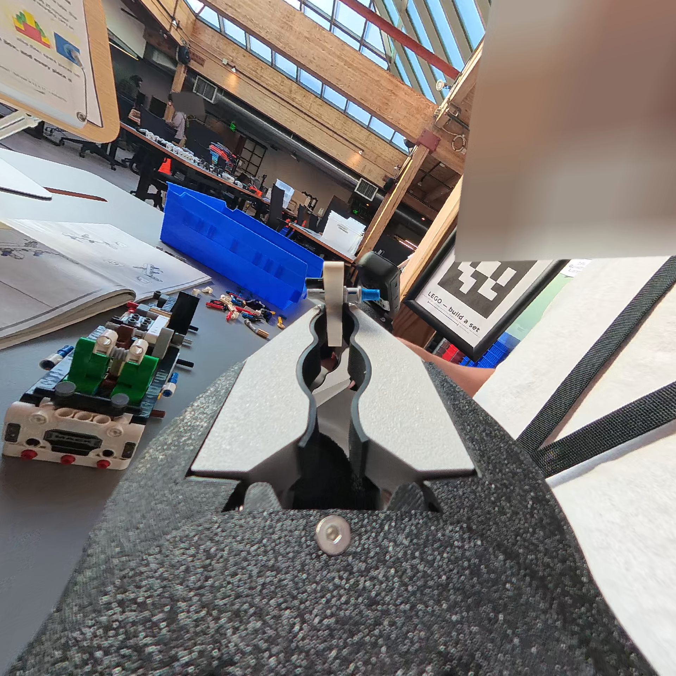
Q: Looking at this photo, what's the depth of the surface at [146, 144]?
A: About 282.3 cm.
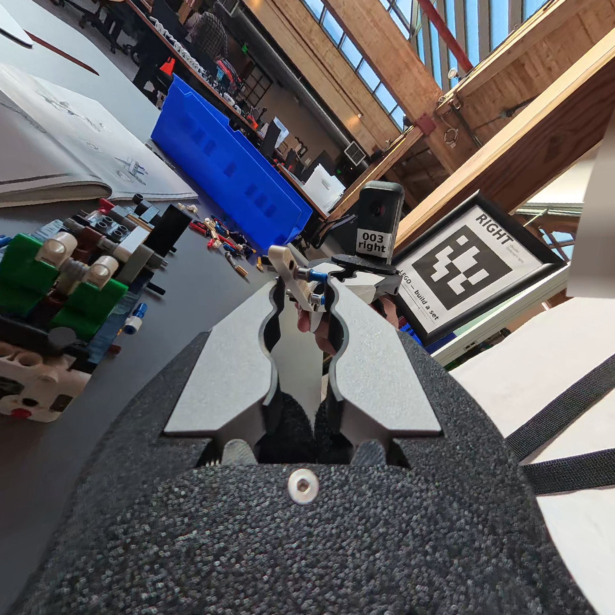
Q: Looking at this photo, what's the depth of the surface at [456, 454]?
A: About 5.9 cm.
